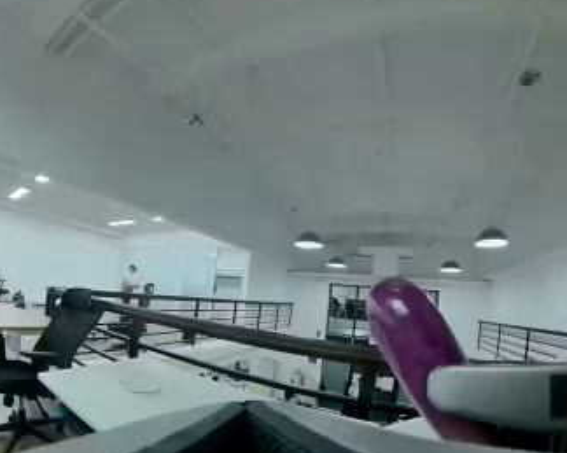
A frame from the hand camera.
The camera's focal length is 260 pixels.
### What's the extra depth of point [347, 322] beyond point [81, 181]?
5.47 meters

### How far from the camera would you say point [398, 104] is?
3.39 meters

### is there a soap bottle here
nope

### At which pixel can you see the eggplant, and how far away, in meters?
[415, 341], 0.15 meters

